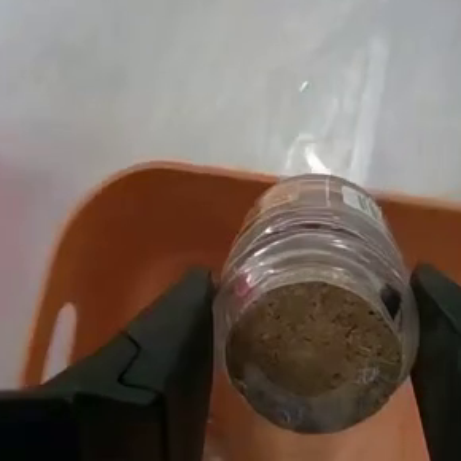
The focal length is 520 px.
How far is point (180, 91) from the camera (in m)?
0.26
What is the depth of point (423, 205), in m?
0.17
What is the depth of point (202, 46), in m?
0.27
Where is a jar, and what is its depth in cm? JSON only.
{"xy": [315, 309], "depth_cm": 8.0}
